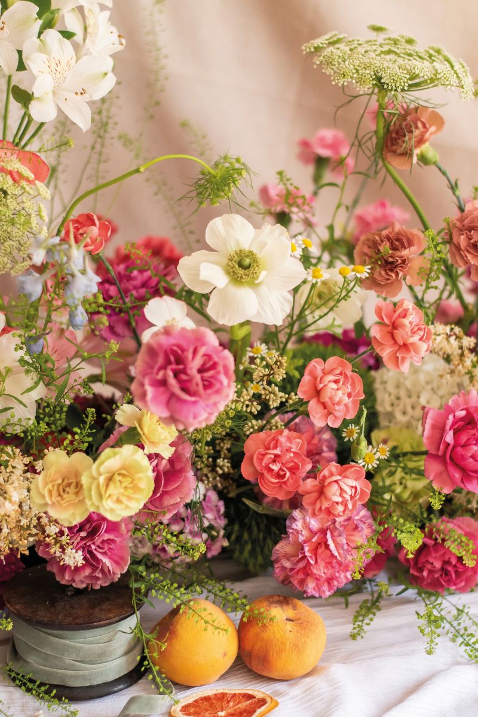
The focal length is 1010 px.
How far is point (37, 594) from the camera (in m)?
0.814
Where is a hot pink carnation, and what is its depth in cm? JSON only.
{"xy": [184, 376], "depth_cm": 65.7}
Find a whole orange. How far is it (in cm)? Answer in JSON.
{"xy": [194, 644], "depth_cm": 80.5}
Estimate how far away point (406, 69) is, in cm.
88.3
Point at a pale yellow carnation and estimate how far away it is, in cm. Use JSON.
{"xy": [61, 487], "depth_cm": 71.9}
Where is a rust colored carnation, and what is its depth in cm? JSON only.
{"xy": [391, 259], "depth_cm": 89.0}
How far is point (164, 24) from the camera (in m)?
1.152
